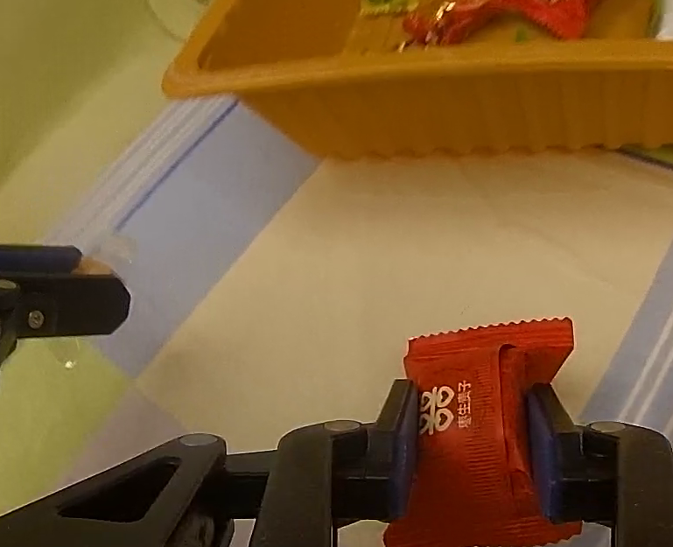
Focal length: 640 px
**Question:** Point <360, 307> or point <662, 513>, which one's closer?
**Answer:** Point <662, 513>.

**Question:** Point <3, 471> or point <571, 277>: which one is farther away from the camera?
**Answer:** Point <3, 471>.

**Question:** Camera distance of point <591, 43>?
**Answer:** About 17.2cm.

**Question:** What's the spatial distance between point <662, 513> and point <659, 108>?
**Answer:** About 16.8cm.

